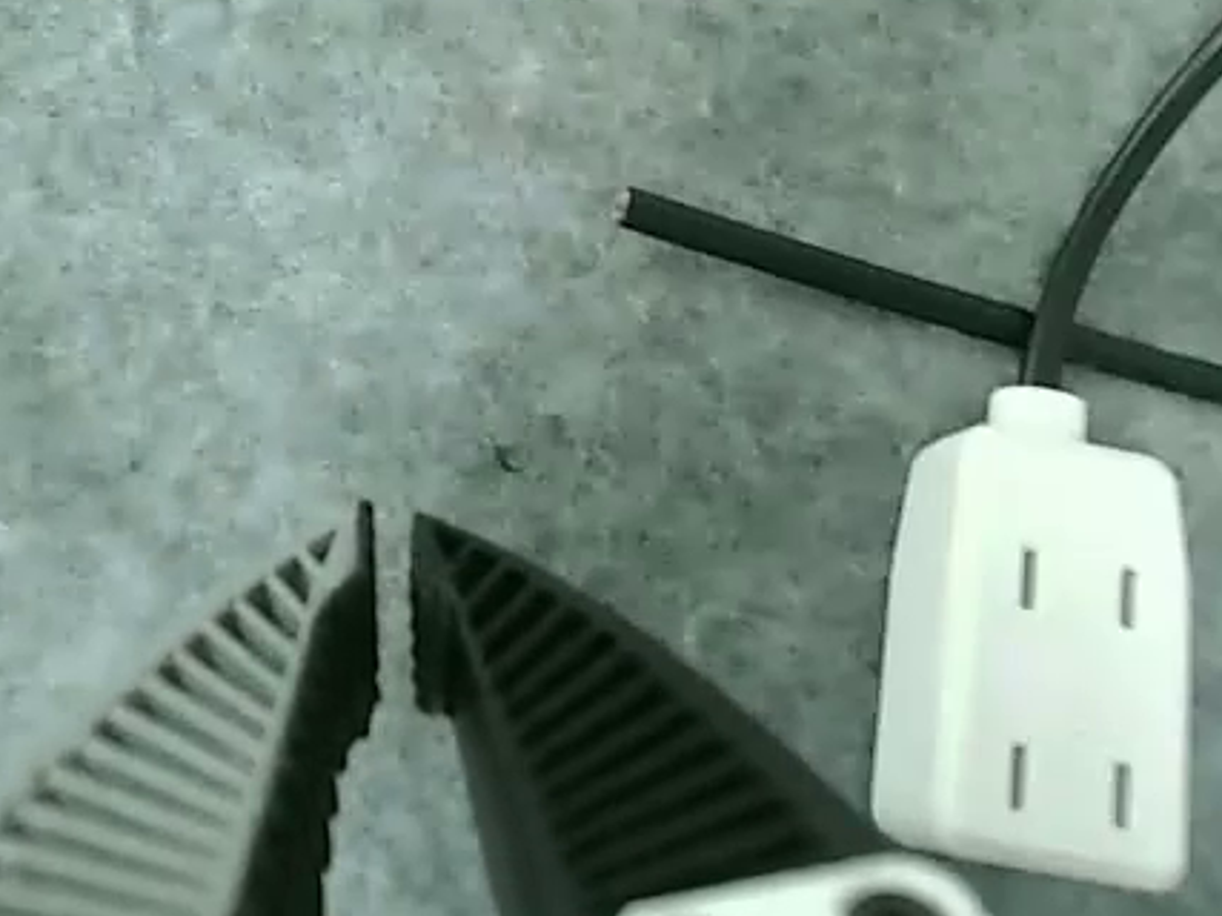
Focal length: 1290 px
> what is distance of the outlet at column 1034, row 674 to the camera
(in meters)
around 0.144 m
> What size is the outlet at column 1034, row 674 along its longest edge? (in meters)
around 0.056 m
